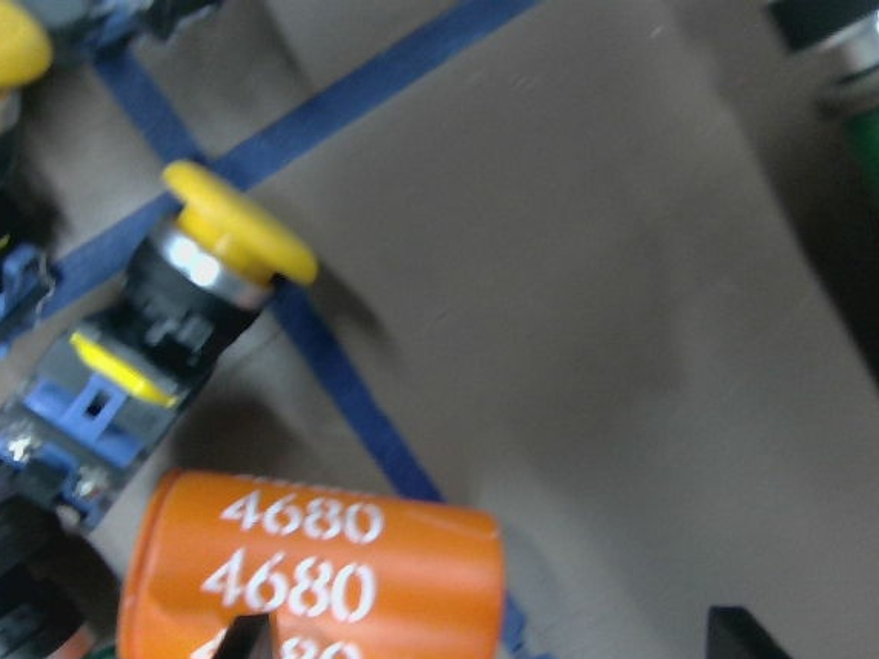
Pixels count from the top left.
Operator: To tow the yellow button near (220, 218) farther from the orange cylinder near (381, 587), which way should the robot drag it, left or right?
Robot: Left
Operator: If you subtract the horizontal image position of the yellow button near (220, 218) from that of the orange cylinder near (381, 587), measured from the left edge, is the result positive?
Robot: Yes
